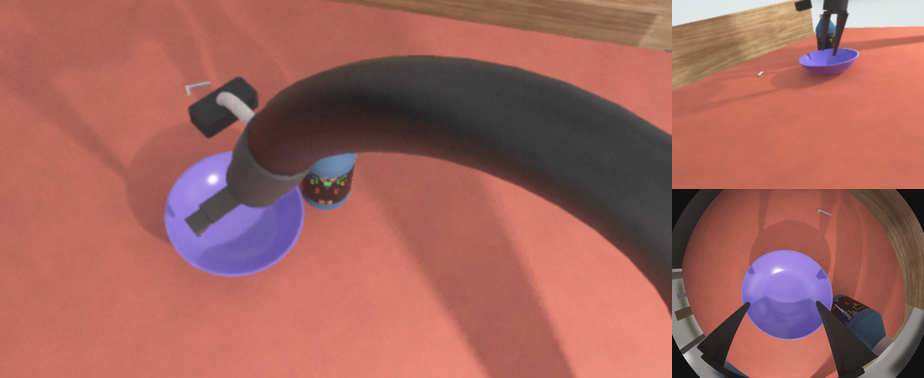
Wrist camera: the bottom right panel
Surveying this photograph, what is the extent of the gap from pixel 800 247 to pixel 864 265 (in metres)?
0.158

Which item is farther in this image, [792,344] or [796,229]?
[792,344]

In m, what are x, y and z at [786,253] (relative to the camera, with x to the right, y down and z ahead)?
(-0.017, -0.047, 0.125)

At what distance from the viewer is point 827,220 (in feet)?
0.491

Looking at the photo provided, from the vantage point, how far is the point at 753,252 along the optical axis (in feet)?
0.541

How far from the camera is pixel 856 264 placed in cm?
15.8

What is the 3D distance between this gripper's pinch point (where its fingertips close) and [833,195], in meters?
0.324

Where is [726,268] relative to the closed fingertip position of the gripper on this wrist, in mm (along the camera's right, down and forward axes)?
(-171, -71, 51)

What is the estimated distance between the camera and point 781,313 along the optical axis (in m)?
0.172

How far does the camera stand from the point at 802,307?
0.169 m

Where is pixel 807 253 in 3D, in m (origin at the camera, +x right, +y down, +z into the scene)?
(0.019, -0.060, 0.161)

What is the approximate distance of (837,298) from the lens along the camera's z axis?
15.4 centimetres

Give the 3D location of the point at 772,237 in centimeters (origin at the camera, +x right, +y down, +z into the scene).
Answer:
(-5.5, -10.1, 16.0)

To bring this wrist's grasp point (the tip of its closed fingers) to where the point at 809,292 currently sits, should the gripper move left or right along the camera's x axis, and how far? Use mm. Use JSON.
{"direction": "right", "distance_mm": 49}

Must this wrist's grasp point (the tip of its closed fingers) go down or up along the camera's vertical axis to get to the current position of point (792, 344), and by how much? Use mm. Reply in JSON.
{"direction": "down", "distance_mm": 133}

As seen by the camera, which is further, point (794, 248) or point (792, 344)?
point (792, 344)

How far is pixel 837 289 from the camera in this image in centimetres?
16.6

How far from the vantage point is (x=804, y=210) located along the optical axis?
0.149 m

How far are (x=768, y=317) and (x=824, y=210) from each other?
0.283 m

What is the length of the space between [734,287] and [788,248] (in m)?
0.171

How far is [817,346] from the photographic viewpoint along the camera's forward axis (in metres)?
0.185

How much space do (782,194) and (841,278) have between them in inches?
11.01

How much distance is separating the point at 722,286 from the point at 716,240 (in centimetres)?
16.6

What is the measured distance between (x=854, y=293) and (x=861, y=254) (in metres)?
0.096
